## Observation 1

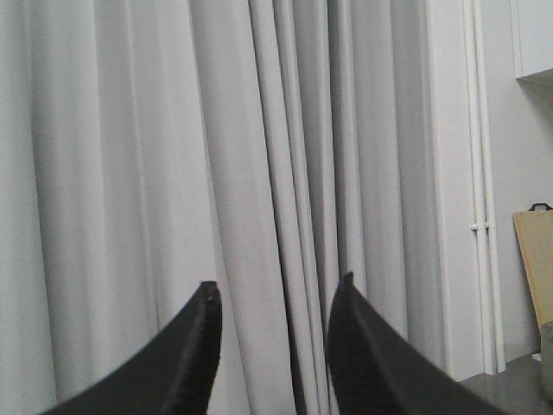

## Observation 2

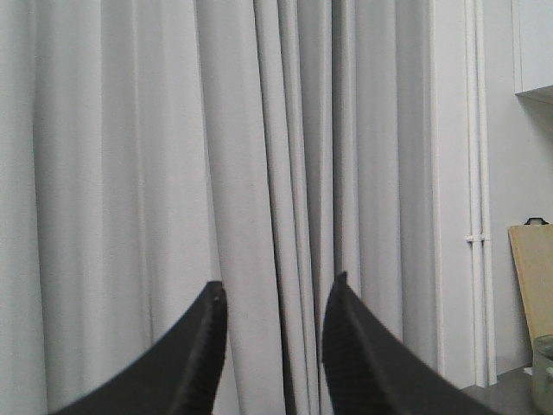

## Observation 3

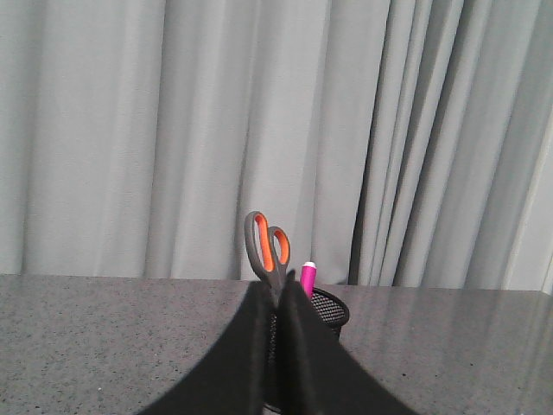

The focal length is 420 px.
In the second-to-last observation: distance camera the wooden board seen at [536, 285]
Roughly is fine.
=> 108 cm
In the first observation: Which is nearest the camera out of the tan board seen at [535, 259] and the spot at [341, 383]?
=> the spot at [341, 383]
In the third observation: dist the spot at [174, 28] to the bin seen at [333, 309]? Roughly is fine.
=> 45 cm
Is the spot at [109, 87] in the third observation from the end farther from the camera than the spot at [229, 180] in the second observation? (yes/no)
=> no
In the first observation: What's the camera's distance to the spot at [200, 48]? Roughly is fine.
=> 73 cm
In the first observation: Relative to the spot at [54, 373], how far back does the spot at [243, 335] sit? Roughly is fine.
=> 18 cm
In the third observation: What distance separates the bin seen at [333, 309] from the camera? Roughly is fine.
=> 44 cm
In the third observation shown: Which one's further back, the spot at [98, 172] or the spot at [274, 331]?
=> the spot at [98, 172]
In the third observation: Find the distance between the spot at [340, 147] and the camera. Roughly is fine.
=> 77 cm
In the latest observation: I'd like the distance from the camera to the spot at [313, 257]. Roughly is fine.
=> 80 cm
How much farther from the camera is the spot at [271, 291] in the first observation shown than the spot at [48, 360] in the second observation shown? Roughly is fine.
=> 18 cm
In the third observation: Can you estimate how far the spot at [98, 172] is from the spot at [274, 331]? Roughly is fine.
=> 56 cm
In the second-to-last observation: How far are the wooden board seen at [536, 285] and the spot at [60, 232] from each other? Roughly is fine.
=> 109 cm
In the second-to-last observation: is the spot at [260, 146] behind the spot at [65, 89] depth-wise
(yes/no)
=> yes
